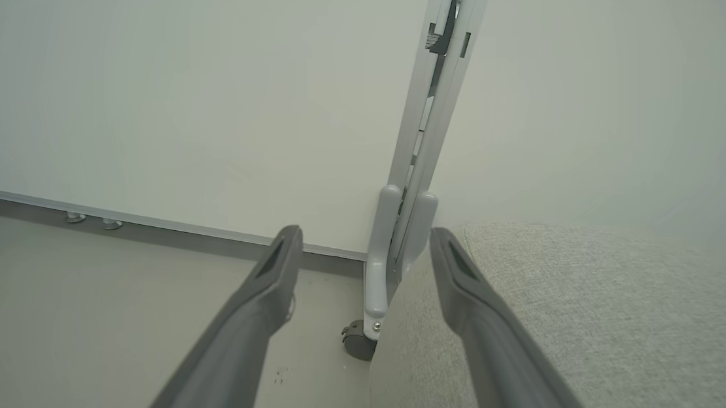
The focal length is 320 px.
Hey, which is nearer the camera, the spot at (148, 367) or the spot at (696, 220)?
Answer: The spot at (148, 367).
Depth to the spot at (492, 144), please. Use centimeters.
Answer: Approximately 55.6 centimetres.
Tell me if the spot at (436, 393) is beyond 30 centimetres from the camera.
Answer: No.
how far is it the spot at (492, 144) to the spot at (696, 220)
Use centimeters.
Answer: Approximately 44.7 centimetres.
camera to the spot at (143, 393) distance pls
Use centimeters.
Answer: Approximately 40.3 centimetres.
